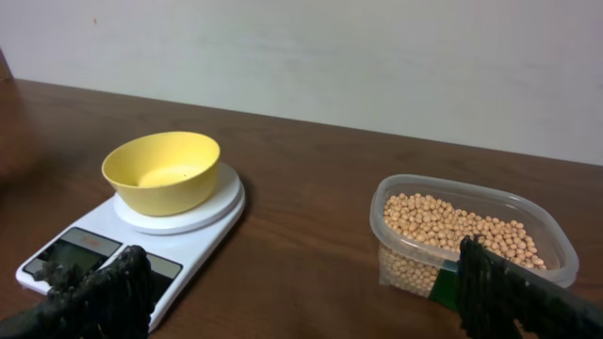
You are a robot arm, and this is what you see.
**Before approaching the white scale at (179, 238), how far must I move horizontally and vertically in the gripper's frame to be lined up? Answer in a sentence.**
To line the gripper up with the white scale at (179, 238) in its own frame, it should move 121 mm left and 121 mm down.

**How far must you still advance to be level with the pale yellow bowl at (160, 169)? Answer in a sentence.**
The approach depth from the fingertips to the pale yellow bowl at (160, 169) is about 262 mm.

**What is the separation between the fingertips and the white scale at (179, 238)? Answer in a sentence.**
The distance from the fingertips to the white scale at (179, 238) is 246 mm.

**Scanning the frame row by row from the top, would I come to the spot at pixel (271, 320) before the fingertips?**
No.

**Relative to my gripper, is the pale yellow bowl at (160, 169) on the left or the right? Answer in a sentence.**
Relative to my fingers, the pale yellow bowl at (160, 169) is on my left.

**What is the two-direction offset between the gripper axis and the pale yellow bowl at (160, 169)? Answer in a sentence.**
To line the gripper up with the pale yellow bowl at (160, 169) in its own frame, it should move 169 mm left and 83 mm down.

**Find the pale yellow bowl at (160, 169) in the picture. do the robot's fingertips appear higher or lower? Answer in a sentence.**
In the picture, the robot's fingertips appear lower than the pale yellow bowl at (160, 169).

